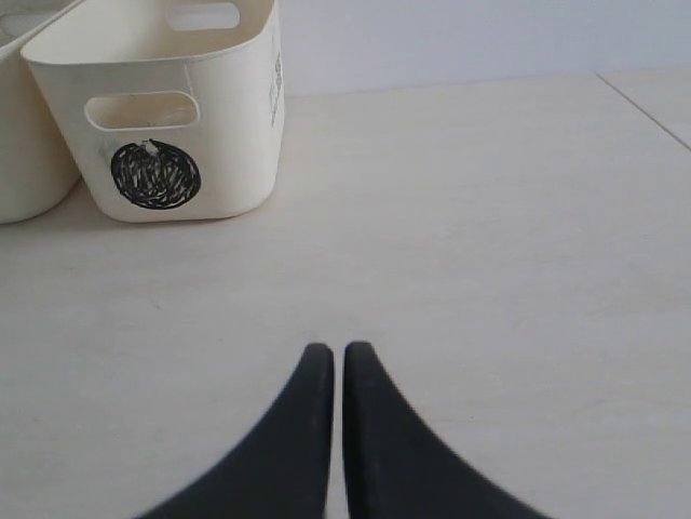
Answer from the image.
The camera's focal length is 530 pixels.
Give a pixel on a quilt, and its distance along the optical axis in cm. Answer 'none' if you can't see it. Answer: none
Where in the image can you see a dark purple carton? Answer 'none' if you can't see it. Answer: none
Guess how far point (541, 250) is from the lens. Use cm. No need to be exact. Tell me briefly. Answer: From where the picture was taken, point (541, 250) is about 40 centimeters away.
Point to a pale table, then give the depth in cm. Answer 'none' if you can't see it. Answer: (486, 216), 44 centimeters
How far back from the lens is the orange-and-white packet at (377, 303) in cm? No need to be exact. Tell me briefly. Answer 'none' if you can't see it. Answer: none
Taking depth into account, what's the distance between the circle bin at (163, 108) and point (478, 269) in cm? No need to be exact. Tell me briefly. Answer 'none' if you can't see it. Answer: The circle bin at (163, 108) and point (478, 269) are 32 centimeters apart.
